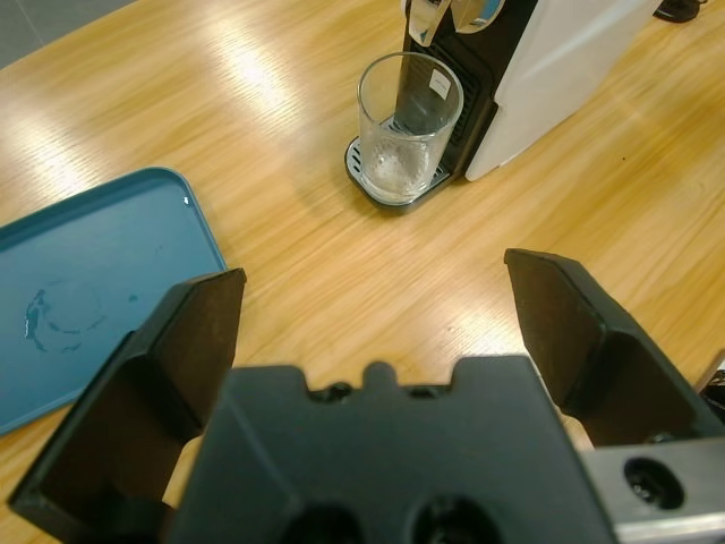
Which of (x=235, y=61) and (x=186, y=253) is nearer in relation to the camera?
(x=186, y=253)

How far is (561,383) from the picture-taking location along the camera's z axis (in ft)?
0.28

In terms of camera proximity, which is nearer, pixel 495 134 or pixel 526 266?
pixel 526 266

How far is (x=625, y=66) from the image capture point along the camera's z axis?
0.40 metres

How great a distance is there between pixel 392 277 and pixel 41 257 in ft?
1.00

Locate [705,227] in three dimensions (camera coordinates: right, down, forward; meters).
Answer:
(0.347, -0.069, 0.340)

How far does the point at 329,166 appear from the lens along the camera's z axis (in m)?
0.33

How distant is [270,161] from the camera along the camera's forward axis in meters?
0.33

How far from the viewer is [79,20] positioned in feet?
4.34

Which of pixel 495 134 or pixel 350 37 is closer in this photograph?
pixel 495 134

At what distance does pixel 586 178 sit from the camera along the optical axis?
13.66 inches

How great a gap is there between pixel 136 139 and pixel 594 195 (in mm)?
461

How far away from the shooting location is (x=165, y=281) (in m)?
0.29

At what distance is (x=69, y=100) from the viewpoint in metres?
0.34

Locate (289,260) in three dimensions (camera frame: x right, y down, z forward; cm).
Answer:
(-7.3, -3.0, 30.2)

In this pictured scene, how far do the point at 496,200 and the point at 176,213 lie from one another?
30.4 centimetres

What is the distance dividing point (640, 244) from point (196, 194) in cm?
43.2

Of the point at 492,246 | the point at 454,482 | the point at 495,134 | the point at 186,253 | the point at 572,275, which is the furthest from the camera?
the point at 492,246

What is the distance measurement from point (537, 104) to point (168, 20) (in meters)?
0.41

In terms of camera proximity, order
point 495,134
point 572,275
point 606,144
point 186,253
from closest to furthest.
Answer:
point 572,275 → point 495,134 → point 186,253 → point 606,144

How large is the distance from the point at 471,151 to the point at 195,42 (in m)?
0.33

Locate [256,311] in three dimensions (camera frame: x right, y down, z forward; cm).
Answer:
(-9.7, 1.5, 28.7)

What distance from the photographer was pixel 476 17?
19.0cm
